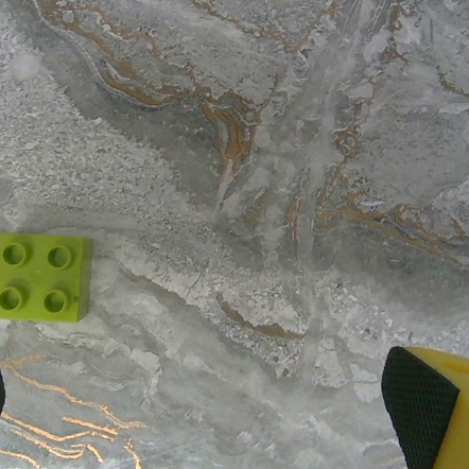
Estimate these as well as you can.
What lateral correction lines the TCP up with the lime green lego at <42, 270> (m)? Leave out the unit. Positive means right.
-0.053

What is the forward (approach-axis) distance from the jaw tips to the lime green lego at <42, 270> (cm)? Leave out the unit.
5.9

